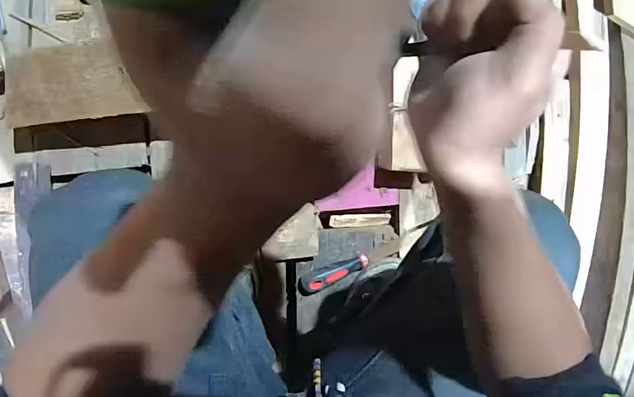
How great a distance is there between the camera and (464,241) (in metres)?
0.249

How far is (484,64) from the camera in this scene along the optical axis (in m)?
0.175

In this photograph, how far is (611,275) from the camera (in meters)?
0.671

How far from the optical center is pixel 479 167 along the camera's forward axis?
0.216 m

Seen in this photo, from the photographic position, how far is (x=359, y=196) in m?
0.672

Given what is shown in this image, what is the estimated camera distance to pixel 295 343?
0.686 metres

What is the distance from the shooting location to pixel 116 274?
0.142 metres

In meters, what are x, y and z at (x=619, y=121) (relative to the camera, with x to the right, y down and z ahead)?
(0.545, -0.141, 0.629)

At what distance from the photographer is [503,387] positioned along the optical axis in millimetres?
277

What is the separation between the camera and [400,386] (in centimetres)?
37.7
